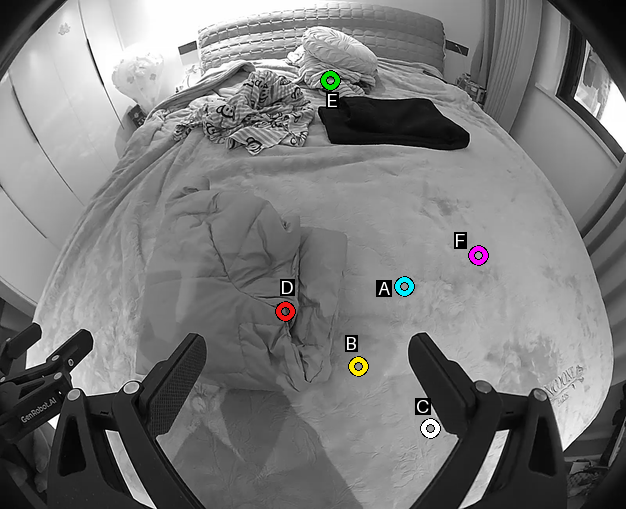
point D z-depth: 301 millimetres
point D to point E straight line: 1004 millimetres
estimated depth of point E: 812 millimetres
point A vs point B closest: point B
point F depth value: 415 millimetres
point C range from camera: 266 millimetres
